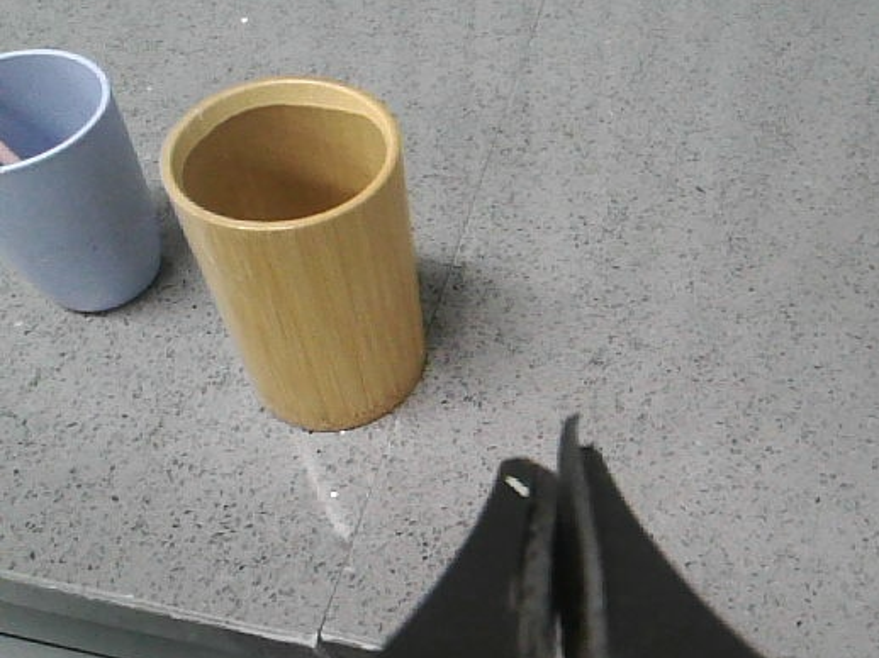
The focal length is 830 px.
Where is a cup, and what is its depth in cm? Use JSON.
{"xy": [77, 209], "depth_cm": 34.9}
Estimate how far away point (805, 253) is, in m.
0.45
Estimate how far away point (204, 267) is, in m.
0.30
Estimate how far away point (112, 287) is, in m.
0.39
